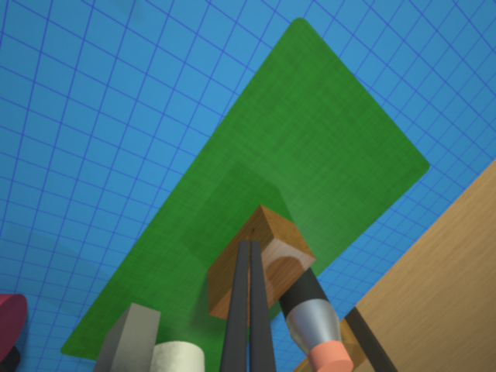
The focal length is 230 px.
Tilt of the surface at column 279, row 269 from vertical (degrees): 90
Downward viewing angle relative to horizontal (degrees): 63
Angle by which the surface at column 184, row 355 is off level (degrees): 89
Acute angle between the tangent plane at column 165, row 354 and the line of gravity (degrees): 1
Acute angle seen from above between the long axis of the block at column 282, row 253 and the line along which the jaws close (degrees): 54
